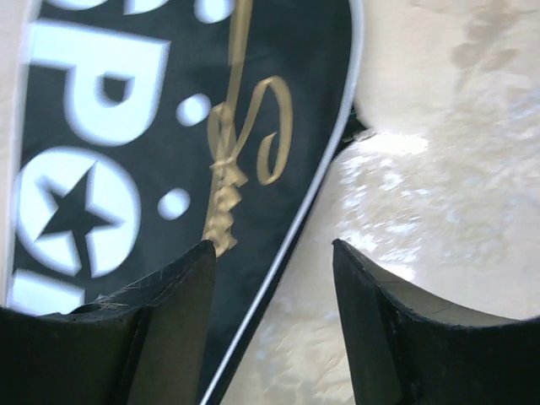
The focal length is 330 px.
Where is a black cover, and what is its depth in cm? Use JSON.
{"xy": [132, 181], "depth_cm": 23.7}
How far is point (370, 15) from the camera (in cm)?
24.5
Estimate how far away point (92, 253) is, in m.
0.252
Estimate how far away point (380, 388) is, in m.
0.082
